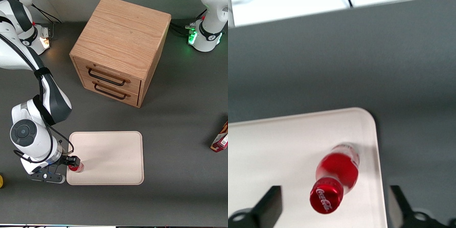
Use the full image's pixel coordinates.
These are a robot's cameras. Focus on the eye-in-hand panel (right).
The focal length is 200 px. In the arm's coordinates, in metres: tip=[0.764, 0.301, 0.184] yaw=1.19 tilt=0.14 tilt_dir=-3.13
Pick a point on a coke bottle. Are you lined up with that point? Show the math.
Coke bottle: pixel (334, 176)
Where the gripper would land: (342, 165)
Error right in the picture ≈ -0.008 m
Error up in the picture ≈ -0.007 m
Picture right, in the arm's axes = (cos(yaw), sin(yaw)) = (cos(1.19), sin(1.19)) = (0.372, 0.928)
Picture up, in the arm's axes = (-sin(yaw), cos(yaw)) = (-0.928, 0.372)
Move = error right · picture right + error up · picture up = -0.008 · (0.372, 0.928) + (-0.007) · (-0.928, 0.372) = (0.004, -0.010) m
Goal = tip + move = (0.764, 0.301) + (0.004, -0.010) = (0.768, 0.291) m
Length of the move = √(0.004² + (-0.010)²) = 0.011 m
Lined up (within 0.02 m)? 0.011 < 0.02, so yes
